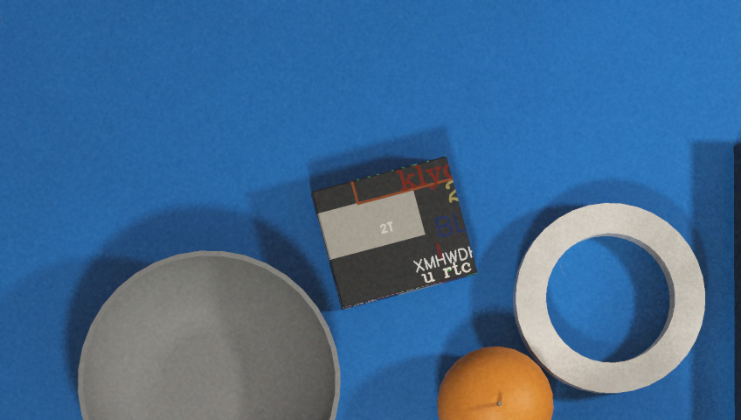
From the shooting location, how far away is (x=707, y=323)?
68.08 inches

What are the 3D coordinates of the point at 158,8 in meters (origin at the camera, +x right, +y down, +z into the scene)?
(-0.127, -0.120, 1.736)

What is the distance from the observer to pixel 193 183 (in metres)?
1.728

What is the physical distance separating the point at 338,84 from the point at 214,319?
0.159 metres

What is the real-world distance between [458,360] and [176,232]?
18.6cm

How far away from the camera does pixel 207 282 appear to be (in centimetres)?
170.6

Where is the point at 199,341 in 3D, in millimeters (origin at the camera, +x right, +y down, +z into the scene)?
(-101, 78, 1717)

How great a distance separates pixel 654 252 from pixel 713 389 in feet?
0.297

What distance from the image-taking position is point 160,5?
1.736 metres

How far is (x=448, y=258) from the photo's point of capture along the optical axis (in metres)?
1.698

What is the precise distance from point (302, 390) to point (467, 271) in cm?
11.9

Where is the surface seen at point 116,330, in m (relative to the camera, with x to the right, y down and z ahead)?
(-0.148, 0.070, 1.698)

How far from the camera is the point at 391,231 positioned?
5.573 feet

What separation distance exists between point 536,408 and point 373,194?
15.8 centimetres

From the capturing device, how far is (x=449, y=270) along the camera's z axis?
5.570 ft

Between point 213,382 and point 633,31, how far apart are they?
327 mm

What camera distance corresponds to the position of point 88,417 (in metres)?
1.672

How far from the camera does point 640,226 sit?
170.9 centimetres
